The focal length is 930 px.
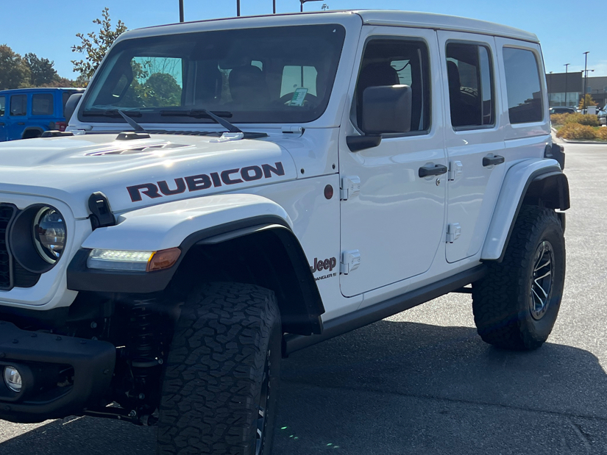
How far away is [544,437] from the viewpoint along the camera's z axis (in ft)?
14.6

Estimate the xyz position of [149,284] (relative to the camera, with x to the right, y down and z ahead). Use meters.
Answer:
(-0.47, 0.17, 2.81)

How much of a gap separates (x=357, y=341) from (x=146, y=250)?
3562 mm

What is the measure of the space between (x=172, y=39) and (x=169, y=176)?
160 centimetres

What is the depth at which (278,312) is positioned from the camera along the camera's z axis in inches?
134

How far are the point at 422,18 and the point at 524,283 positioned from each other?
1.75 metres

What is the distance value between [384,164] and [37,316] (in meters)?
1.90

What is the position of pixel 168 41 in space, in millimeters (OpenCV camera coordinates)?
(-683, -940, 4709)

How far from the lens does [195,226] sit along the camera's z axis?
3021mm

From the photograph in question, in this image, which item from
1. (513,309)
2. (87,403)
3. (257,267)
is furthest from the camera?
(513,309)

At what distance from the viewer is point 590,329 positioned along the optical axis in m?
6.65

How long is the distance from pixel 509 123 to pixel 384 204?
1.70 metres

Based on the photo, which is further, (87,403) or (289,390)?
(289,390)

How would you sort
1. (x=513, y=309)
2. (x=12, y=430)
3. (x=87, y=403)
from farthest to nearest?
(x=513, y=309), (x=12, y=430), (x=87, y=403)

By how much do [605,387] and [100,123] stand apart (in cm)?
312

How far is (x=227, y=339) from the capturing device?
10.1ft

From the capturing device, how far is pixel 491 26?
18.5 ft

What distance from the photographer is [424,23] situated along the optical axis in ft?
15.8

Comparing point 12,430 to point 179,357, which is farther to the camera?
point 12,430

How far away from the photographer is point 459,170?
5028 millimetres

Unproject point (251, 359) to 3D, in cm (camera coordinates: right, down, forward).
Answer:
(-17, 44, 308)

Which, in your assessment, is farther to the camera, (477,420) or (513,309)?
(513,309)

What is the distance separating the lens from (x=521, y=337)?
5.79 metres
